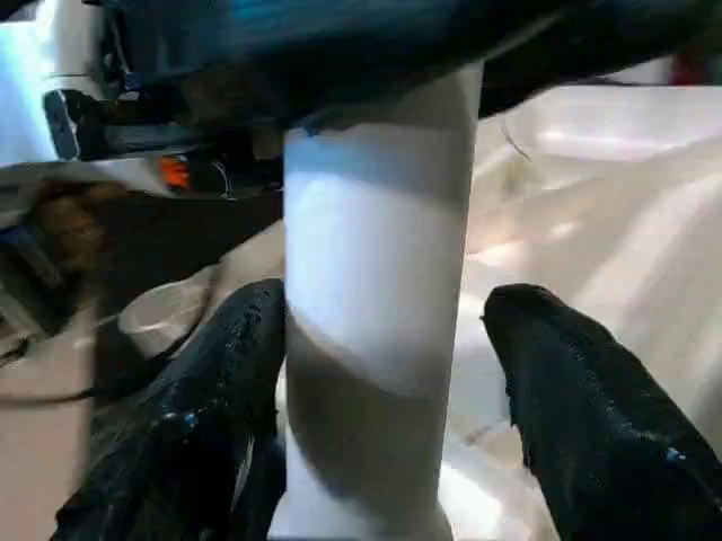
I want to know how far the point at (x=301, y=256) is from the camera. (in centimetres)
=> 8.1 centimetres.
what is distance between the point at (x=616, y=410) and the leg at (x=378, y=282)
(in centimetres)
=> 4.1 centimetres.
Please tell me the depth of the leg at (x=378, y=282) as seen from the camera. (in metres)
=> 0.077 metres.
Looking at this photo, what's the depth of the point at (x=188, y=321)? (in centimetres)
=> 37.4 centimetres.
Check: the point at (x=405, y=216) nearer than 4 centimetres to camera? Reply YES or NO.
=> NO.
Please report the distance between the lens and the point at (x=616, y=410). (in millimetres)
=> 64 millimetres.
